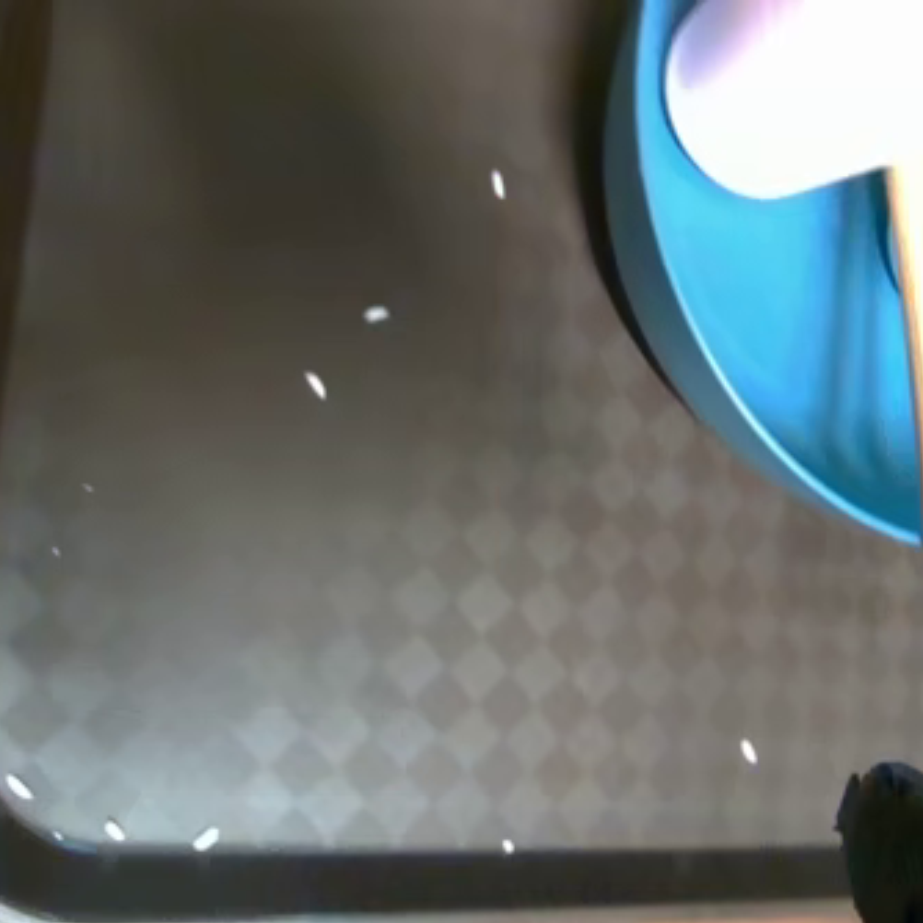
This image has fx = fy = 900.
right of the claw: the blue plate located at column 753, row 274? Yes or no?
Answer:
yes
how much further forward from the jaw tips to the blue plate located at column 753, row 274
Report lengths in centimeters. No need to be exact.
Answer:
20 cm
